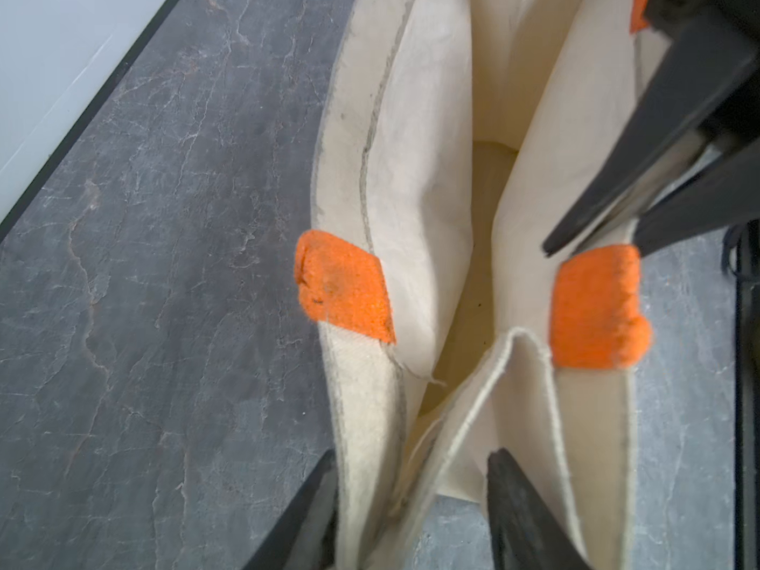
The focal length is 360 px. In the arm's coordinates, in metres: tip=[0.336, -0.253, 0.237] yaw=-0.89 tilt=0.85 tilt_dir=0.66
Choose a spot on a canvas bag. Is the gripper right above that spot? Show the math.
Canvas bag: at (448, 140)
Going straight down, the gripper lands at: (418, 459)
Error right in the image ≈ 0.021 m
Error up in the image ≈ 0.157 m
Image right, in the arm's axes = (cos(yaw), sin(yaw)) = (cos(-0.89), sin(-0.89)) = (0.629, -0.777)
Image up, in the arm's axes = (-sin(yaw), cos(yaw)) = (0.777, 0.629)
Move = error right * image right + error up * image up = 0.021 * (0.629, -0.777) + 0.157 * (0.777, 0.629) = (0.135, 0.082) m
Target = tip + move = (0.336, -0.253) + (0.135, 0.082) = (0.471, -0.171) m
Distance to move = sqrt(0.135^2 + 0.082^2) = 0.158 m
Lined up (within 0.02 m)? 0.158 >= 0.02, so no
